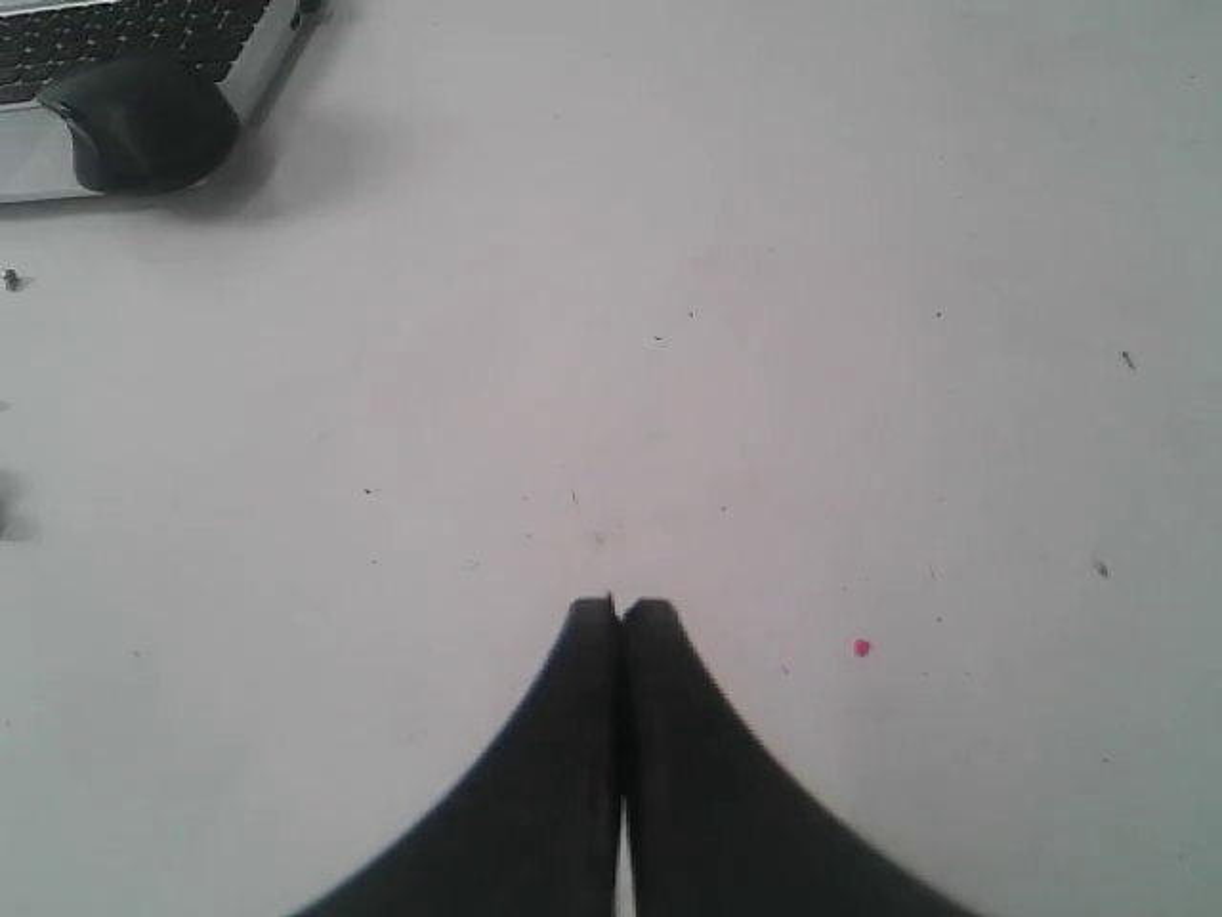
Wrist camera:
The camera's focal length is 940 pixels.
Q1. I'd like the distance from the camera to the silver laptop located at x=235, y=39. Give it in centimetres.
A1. 47.5 cm

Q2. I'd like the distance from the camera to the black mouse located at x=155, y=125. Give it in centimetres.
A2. 38.1 cm

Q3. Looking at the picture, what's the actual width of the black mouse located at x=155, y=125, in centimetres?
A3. 6.2 cm

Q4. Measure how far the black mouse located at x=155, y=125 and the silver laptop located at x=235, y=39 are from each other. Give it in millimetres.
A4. 119 mm

